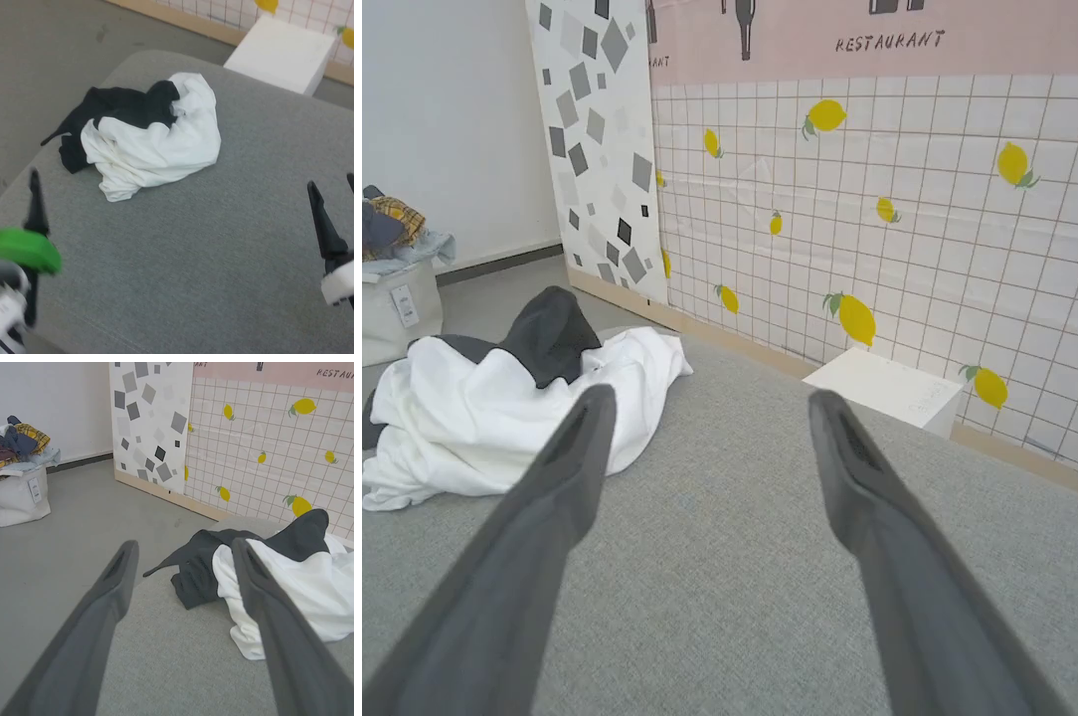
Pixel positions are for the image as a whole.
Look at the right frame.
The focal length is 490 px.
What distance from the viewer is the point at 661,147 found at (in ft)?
3.85

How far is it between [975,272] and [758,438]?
23.07 inches

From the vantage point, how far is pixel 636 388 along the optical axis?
365 millimetres

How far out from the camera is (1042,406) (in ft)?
2.61

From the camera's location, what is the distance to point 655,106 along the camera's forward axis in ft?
3.72

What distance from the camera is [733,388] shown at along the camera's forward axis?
0.47 m

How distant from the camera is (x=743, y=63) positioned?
0.94 meters

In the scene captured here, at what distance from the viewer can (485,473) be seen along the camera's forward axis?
1.067 ft

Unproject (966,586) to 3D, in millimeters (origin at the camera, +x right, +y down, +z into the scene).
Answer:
(32, 30, 65)

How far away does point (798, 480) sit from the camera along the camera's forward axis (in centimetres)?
34.5

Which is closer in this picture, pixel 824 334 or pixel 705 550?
pixel 705 550

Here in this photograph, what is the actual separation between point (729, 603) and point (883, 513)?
0.692 ft

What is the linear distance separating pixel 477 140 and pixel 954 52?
164.0 cm

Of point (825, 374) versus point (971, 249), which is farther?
point (825, 374)

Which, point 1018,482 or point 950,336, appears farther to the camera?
point 950,336

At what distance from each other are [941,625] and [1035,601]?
260 mm

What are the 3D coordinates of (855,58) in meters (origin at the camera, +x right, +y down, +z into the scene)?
(0.221, -0.489, 0.796)
